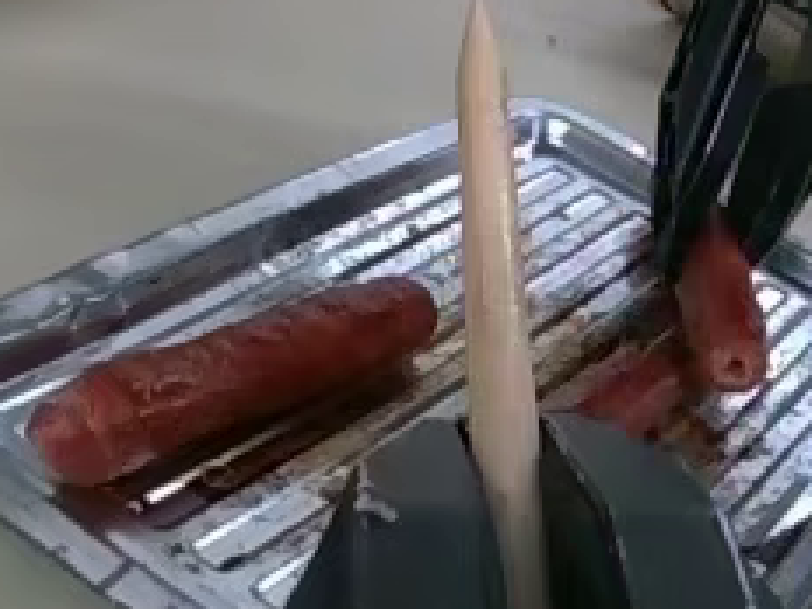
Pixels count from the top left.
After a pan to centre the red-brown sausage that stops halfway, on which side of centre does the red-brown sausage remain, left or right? Left.
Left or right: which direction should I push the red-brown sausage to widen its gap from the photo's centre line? Left.
